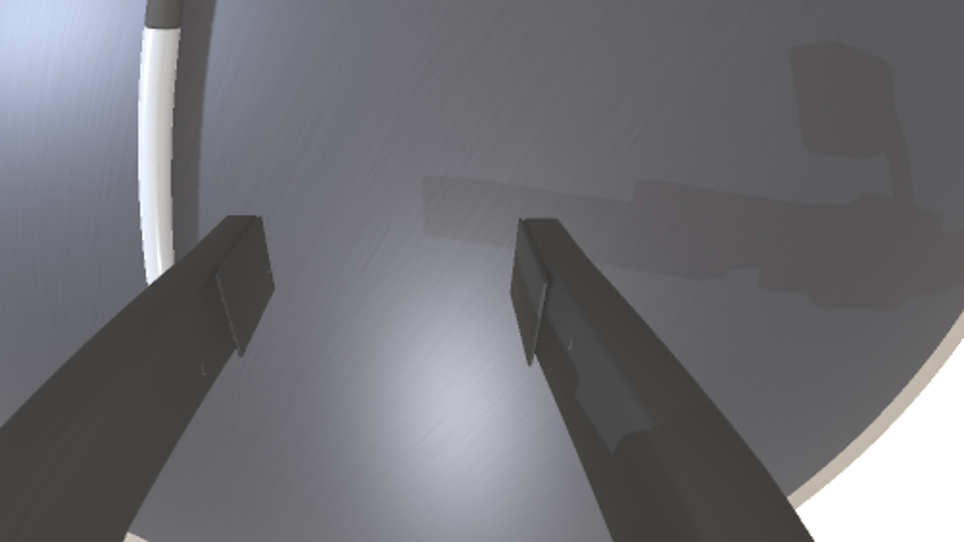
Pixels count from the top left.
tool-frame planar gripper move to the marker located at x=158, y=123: Left: 0.082 m, up: 0.029 m.
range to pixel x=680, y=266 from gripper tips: 0.135 m.
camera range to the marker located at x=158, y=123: 0.130 m.
